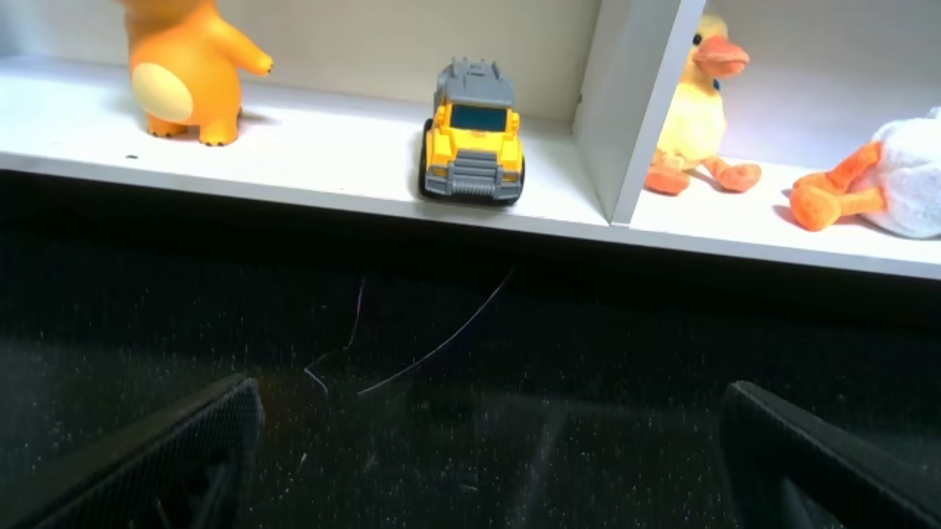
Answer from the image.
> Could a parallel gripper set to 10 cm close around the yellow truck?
Yes
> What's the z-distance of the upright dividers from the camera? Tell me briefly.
Depth: 28.2 cm.
